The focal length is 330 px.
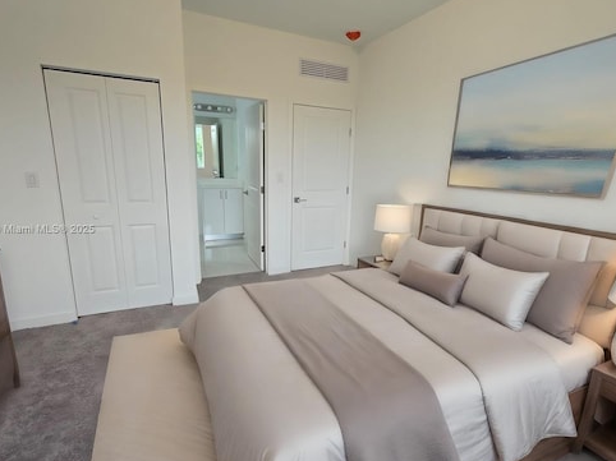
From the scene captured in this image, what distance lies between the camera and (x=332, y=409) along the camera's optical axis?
3.58 ft

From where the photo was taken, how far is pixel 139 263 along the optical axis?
3.21 metres

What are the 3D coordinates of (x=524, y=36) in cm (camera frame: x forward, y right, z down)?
(212, 150, -134)

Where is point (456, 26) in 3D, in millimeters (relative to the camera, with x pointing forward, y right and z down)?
(2612, 1254, -1703)

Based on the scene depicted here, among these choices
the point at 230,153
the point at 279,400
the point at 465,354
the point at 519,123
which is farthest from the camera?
the point at 230,153

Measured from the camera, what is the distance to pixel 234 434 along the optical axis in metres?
1.13

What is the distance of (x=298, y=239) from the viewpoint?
13.9 ft

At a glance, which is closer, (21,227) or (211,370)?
(211,370)

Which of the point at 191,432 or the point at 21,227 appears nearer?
the point at 191,432

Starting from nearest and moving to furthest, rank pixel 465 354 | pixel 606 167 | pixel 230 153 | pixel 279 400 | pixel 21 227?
pixel 279 400 → pixel 465 354 → pixel 606 167 → pixel 21 227 → pixel 230 153

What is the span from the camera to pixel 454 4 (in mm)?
2613

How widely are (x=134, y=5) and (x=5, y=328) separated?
8.15ft

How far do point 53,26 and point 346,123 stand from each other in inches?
110

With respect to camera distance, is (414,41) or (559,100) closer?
(559,100)

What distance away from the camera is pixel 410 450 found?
1081 millimetres

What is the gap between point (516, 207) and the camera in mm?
2218

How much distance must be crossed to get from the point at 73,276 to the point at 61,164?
938mm

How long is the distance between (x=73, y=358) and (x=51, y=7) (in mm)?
2550

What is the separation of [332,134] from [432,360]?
3.25 metres

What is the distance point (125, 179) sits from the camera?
302 cm

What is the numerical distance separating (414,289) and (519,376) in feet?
2.96

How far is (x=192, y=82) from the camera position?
342cm

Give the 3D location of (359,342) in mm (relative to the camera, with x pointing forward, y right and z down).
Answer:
(1473, 246, 508)
